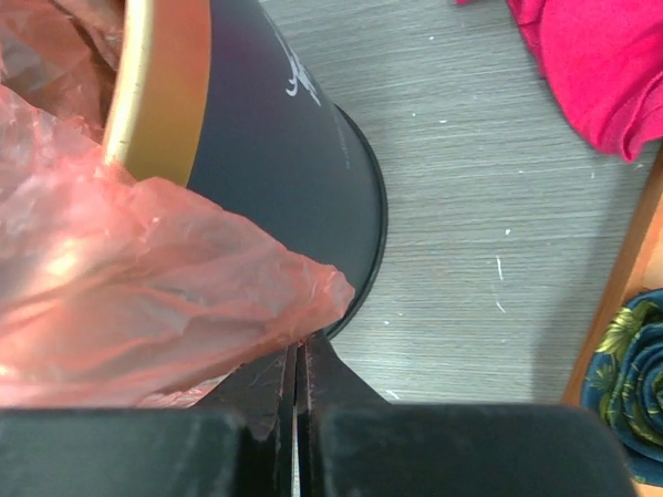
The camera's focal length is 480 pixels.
**what depth is the trash bag near (57,285) at
Report lengths in mm. No need to be exact.**
95 mm or so.

**How far into the scene is the magenta cloth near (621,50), counting from the camera in mm? No need to be exact.**
The camera is 283 mm from the magenta cloth.

**How far do I shift left or right to line up with the magenta cloth in mm? No need to be exact.**
Roughly 192 mm right.

**By how much, and which way, is the trash bag near (57,285) off to the side of the gripper in mm? No need to be exact.**
About 47 mm left.

